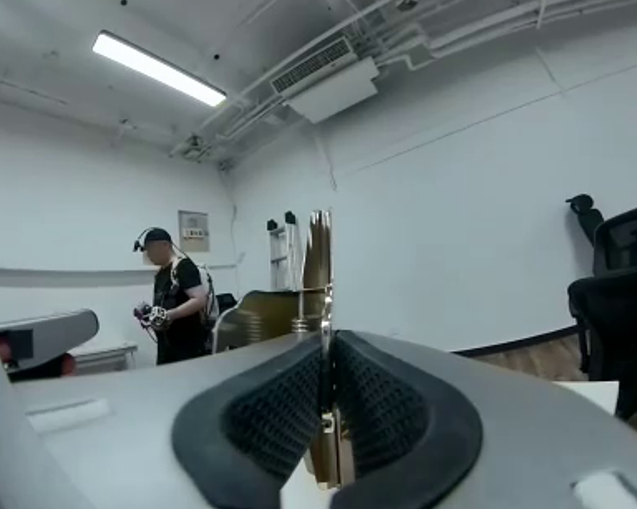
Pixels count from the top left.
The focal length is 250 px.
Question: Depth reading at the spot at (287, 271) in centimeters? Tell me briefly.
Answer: Around 298 cm.

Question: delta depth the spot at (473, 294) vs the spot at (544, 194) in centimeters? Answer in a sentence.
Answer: The spot at (473, 294) is farther by 46 cm.

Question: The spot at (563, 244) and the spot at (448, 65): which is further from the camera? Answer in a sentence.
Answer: The spot at (448, 65) is more distant.

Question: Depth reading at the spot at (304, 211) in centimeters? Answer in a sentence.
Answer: That's 294 cm.

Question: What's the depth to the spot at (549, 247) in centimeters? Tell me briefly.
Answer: Roughly 153 cm from the viewpoint.

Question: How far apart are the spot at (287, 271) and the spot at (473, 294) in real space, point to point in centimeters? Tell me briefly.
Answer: approx 198 cm

